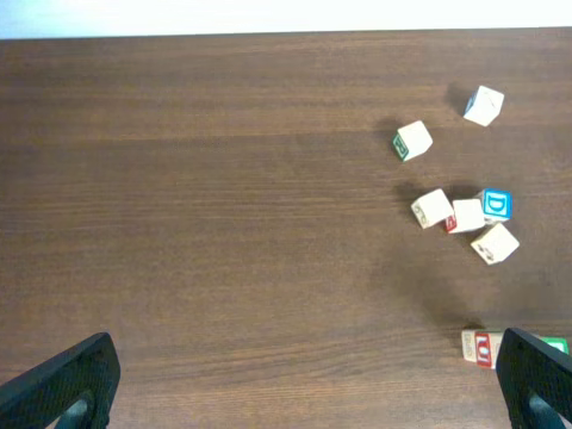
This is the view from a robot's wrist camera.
Compared with the fingertips, the large pale block at (485, 101) sits off to the side by 8.1 inches to the right.
The forward distance from the fingertips along the gripper's pointing direction to the large pale block at (485, 101) is 15.6 inches.
